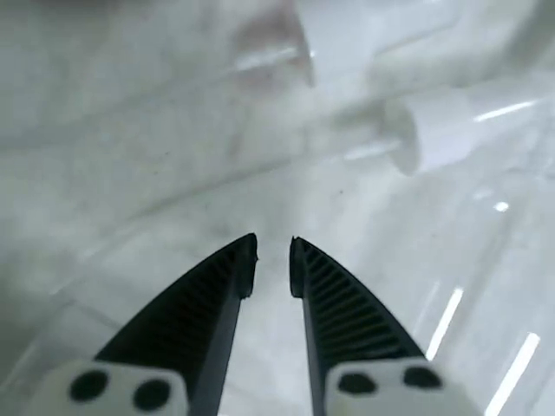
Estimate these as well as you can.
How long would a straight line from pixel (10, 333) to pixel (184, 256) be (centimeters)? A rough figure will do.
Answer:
The distance of pixel (10, 333) from pixel (184, 256) is about 7 centimeters.
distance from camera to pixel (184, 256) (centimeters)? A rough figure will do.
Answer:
Measured from the camera, pixel (184, 256) is 13 centimeters away.
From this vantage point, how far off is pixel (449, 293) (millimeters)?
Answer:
The distance between the lens and pixel (449, 293) is 146 millimeters.
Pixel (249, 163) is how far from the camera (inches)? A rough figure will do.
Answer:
Pixel (249, 163) sits 5 inches from the camera.
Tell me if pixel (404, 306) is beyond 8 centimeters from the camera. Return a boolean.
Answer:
True
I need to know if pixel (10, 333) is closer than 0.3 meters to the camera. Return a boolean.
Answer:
True
